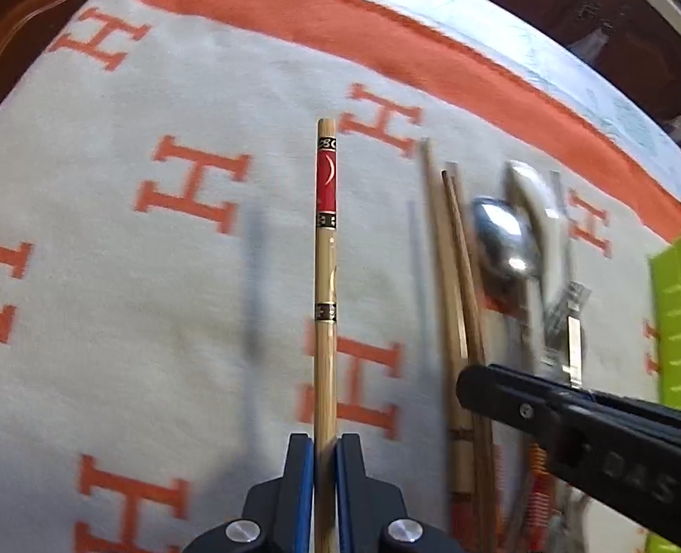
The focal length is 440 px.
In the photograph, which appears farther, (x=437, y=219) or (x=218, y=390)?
(x=437, y=219)

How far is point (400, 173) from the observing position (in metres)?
0.23

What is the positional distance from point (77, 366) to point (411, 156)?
193 mm

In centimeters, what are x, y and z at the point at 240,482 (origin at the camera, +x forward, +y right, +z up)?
(14.9, -3.8, -7.7)

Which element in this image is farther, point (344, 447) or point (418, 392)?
point (418, 392)

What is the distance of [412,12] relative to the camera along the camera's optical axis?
0.986 ft

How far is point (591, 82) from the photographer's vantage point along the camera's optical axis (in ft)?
1.26

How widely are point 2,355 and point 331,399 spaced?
0.13m

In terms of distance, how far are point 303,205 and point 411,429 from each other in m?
0.11

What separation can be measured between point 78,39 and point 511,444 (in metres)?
0.31

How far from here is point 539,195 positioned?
24.0 centimetres

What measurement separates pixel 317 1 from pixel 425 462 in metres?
0.29

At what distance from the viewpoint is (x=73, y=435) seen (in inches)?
5.22

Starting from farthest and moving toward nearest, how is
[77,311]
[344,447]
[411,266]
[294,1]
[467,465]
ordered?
[294,1] > [411,266] > [467,465] > [77,311] > [344,447]

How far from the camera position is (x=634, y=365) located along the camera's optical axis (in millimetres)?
251

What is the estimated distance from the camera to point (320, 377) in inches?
4.92

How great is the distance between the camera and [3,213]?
0.482 ft

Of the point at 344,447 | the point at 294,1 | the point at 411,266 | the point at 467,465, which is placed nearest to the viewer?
the point at 344,447

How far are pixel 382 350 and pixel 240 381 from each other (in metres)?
0.06

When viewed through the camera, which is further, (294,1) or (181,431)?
(294,1)

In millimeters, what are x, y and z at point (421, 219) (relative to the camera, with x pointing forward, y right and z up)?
(219, 41, 29)

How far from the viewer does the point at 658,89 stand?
74.3 centimetres

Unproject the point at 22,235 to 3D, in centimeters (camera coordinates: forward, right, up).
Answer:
(14.8, -13.2, 2.1)
